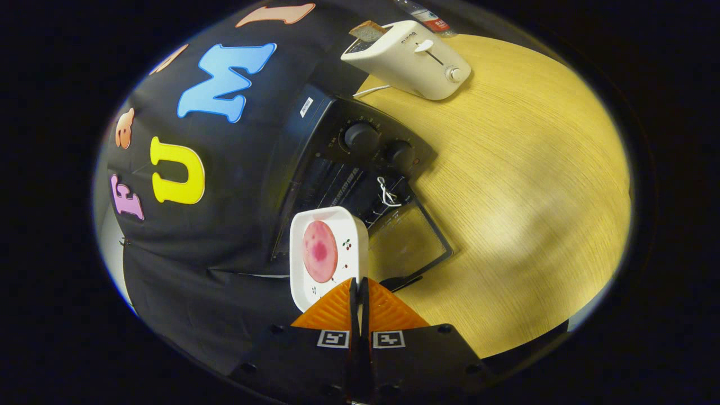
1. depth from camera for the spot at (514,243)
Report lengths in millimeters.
around 149 millimeters
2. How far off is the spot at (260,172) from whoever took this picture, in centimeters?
around 57 centimeters
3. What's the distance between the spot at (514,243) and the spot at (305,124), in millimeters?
around 291 millimeters
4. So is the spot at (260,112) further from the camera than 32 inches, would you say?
no
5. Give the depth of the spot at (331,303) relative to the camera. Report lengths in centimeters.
around 10 centimeters
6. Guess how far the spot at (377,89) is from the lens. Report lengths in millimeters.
around 436 millimeters
